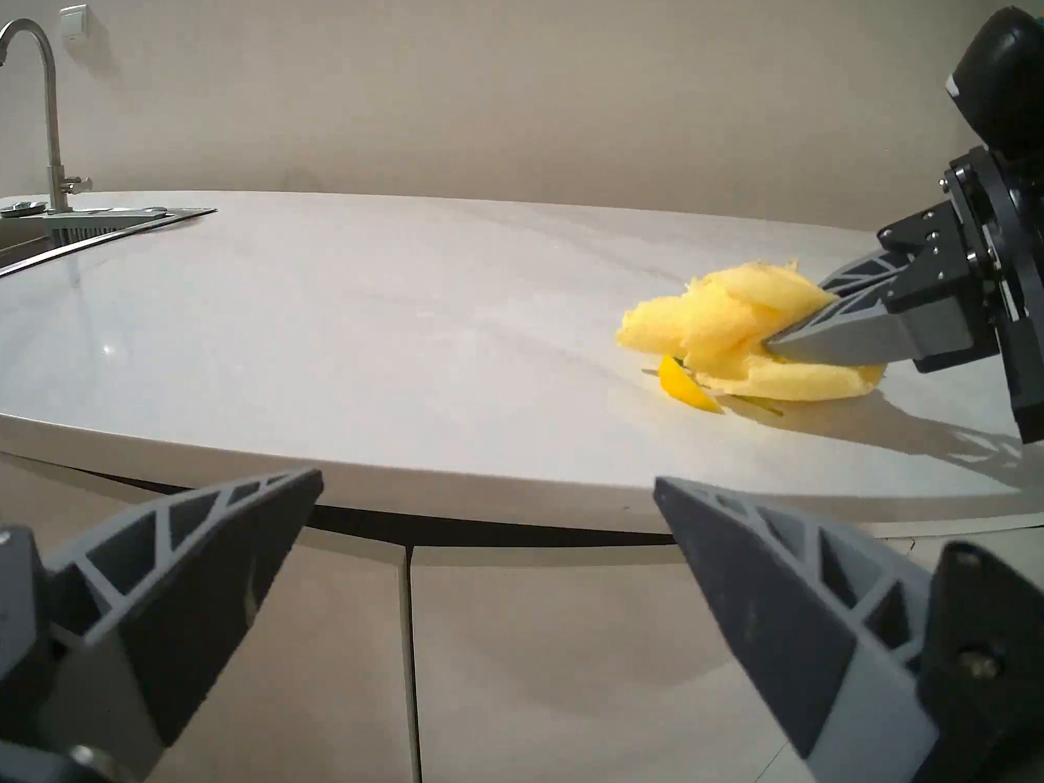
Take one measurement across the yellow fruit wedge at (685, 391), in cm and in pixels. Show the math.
True span ≈ 2.9 cm
Edge pixels: (659, 364), (703, 410)
Span in the image = √((703 − 659)² + (410 − 364)²) = 64 px
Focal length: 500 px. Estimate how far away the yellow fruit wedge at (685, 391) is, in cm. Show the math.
Distance = focal length × true span / span in the image = 500 × 2.9 / 64 = 22.7 cm
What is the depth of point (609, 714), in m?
0.167
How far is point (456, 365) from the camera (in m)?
0.252
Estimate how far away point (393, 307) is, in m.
0.332
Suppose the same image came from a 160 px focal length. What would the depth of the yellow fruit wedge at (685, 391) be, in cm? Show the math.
Distance = focal length × true span / span in the image = 160 × 2.9 / 64 = 7.2 cm
